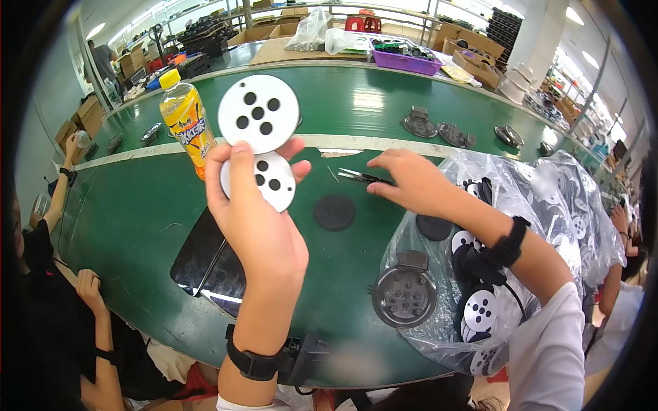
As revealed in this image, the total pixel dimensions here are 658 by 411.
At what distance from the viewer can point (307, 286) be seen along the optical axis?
266 mm

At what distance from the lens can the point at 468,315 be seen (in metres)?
0.222

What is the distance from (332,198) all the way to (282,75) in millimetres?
876

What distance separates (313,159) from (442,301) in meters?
0.317

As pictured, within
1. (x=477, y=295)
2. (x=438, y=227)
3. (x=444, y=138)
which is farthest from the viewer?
(x=444, y=138)

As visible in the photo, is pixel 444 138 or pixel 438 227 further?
pixel 444 138

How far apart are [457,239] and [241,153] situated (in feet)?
1.052

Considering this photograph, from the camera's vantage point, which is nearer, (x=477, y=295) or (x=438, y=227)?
(x=477, y=295)

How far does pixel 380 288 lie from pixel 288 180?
0.607ft

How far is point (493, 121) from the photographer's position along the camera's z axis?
32.39 inches

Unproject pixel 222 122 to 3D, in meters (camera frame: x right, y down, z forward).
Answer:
(-0.086, -0.060, 0.136)

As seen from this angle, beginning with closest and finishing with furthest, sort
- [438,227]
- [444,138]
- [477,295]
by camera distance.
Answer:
1. [477,295]
2. [438,227]
3. [444,138]

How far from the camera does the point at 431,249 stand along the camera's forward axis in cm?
29.2

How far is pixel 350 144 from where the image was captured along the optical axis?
0.399 meters

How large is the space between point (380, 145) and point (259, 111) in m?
0.303

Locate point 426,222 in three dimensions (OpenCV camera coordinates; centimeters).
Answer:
(14.6, 3.3, 31.5)

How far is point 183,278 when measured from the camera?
0.793 ft

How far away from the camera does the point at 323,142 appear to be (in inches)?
15.77

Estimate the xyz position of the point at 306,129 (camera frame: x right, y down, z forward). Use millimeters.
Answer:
(-217, -542, 1507)

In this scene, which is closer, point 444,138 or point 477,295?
point 477,295

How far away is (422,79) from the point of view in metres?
0.673

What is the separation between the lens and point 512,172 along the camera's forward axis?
305mm

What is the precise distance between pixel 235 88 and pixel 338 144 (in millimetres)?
282
